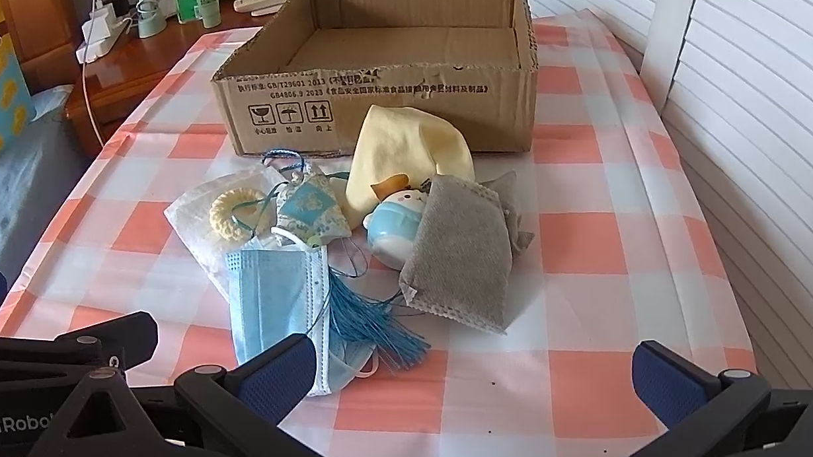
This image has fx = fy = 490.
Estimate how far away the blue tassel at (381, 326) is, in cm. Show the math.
Real size ≈ 6.1 cm
Endpoints: (328, 301), (427, 349)
Size in the image = √((427 - 328)² + (349 - 301)²) = 110 px
Distance from the camera = focal length · real size / size in the image = 490 · 6.1 / 110 = 27.2 cm
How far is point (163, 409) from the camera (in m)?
0.073
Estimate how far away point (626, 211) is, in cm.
35.1
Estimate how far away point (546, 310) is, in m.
0.290
